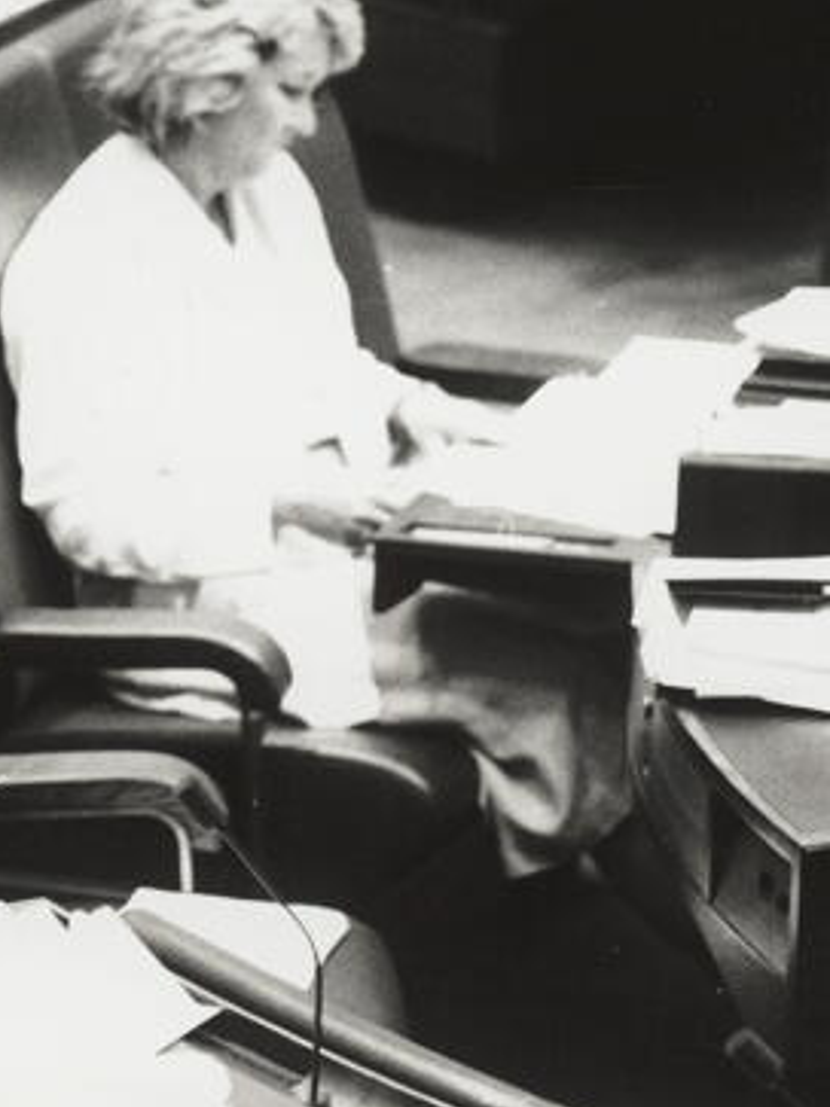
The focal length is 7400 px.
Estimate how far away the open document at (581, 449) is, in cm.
710.5
